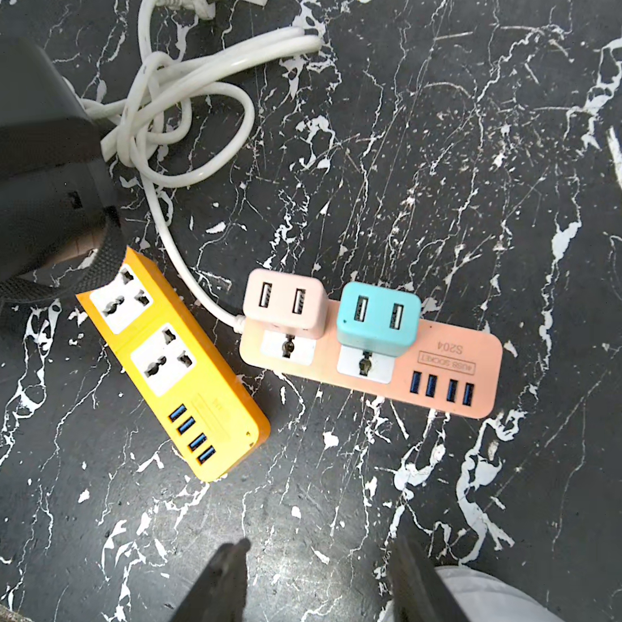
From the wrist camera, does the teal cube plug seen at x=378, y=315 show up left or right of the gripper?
Right.

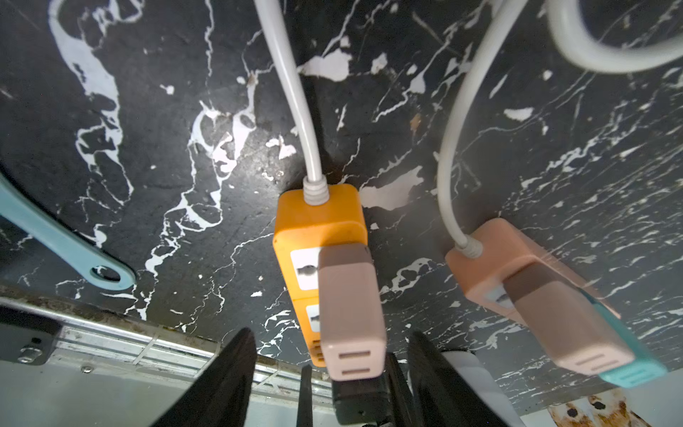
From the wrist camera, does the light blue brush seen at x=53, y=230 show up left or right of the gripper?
Left.

